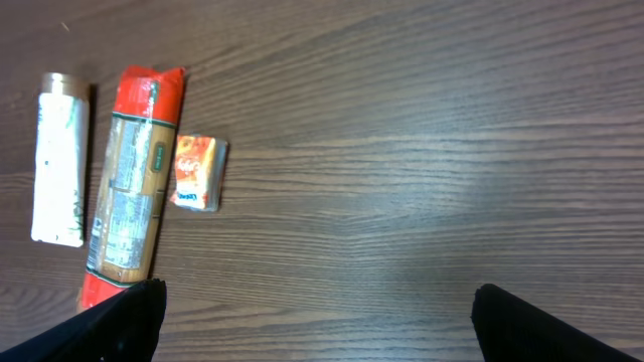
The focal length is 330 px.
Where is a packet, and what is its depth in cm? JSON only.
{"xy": [199, 155], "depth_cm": 33.2}
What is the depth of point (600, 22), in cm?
25.7
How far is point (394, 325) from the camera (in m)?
0.289
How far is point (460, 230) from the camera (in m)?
0.278
